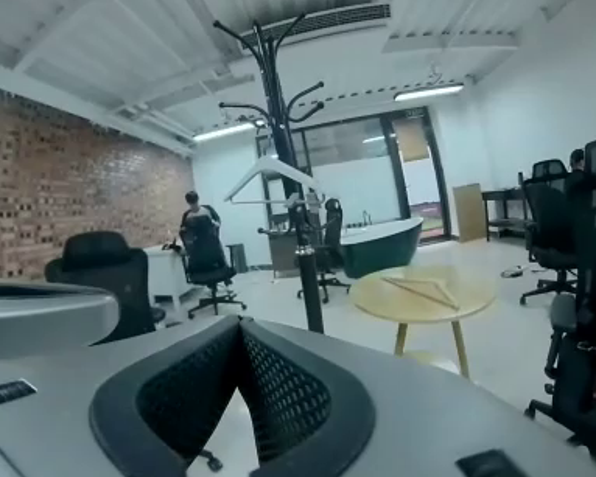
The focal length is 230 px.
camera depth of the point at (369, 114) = 550 cm.
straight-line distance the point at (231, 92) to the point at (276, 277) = 376 cm.
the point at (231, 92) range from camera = 369 cm.
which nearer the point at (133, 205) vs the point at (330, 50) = The point at (330, 50).
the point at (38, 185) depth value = 156 cm.
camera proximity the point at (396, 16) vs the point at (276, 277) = The point at (396, 16).
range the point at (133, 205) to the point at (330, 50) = 385 cm.
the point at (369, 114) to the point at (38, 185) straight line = 669 cm.
